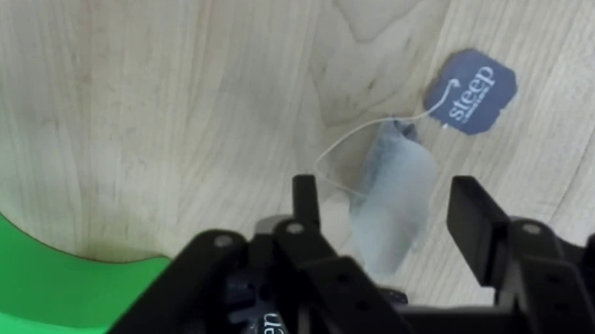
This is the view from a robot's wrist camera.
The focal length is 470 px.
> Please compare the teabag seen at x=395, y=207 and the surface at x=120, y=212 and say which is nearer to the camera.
the teabag seen at x=395, y=207
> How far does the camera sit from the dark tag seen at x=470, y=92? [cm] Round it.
17 cm
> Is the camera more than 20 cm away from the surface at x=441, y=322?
no
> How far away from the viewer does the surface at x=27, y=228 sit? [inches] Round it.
8 in
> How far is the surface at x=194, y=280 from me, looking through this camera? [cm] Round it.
10 cm
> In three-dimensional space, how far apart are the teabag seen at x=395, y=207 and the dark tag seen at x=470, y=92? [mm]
53 mm
